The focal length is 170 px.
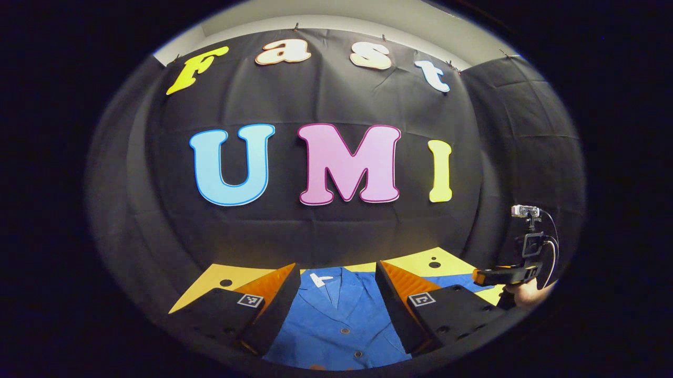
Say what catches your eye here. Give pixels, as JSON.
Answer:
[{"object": "blue buttoned garment", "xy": [337, 326]}]

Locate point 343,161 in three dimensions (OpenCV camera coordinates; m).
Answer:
(0.024, -0.119, 0.553)

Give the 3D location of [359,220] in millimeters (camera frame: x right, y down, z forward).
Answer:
(84, 116, 601)

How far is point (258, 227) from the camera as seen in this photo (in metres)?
0.551

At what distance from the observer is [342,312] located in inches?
13.23

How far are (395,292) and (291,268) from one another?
0.296 ft

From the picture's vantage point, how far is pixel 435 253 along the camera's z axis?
25.56 inches

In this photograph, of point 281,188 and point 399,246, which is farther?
point 399,246

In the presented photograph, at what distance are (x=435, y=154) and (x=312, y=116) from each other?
1.728ft

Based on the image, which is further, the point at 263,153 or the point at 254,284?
the point at 263,153

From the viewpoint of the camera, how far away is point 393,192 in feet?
1.954

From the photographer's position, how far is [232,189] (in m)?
0.495

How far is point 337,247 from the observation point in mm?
611

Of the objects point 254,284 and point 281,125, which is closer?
point 254,284

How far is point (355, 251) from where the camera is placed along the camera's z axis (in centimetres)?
62.5

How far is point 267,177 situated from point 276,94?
1.122 ft

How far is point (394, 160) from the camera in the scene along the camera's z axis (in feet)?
1.901

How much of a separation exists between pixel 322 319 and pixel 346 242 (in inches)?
13.61
